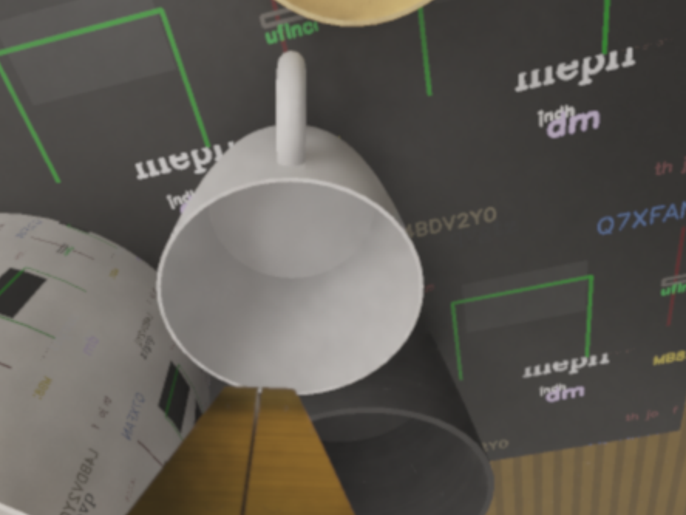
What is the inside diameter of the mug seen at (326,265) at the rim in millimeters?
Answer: 96
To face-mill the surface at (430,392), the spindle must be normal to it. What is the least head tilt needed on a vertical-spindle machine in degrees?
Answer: 88
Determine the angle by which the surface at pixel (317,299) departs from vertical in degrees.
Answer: 6
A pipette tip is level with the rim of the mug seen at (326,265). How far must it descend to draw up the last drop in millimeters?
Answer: 77
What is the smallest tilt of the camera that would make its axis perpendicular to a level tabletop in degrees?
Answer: 33
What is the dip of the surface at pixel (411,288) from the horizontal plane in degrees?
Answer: 89
